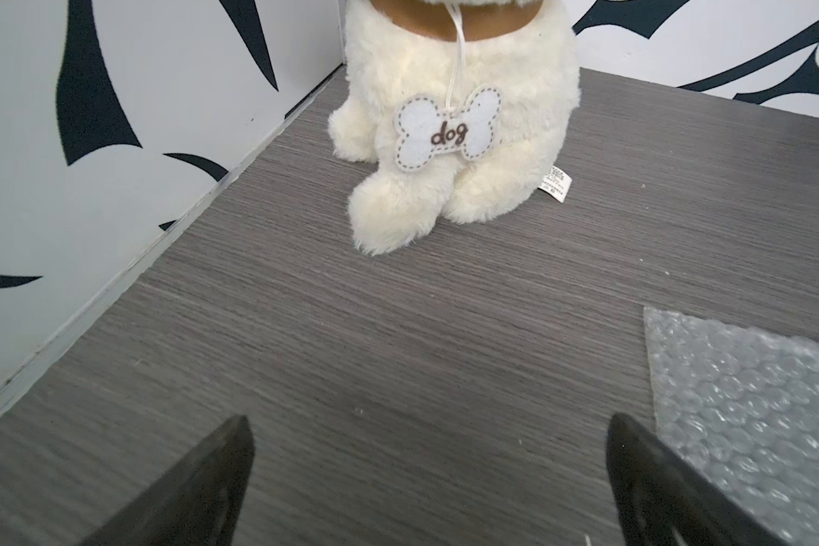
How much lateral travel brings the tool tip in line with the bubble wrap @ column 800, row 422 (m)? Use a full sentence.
The left/right displacement of the bubble wrap @ column 800, row 422 relative to the tool tip is 0.171m to the right.
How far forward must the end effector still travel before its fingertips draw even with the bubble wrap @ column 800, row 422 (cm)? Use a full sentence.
The bubble wrap @ column 800, row 422 lies ahead of the gripper tips, along the gripper axis, by 4.6cm.
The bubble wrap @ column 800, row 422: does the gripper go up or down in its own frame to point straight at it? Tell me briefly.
It's down in the gripper's frame.
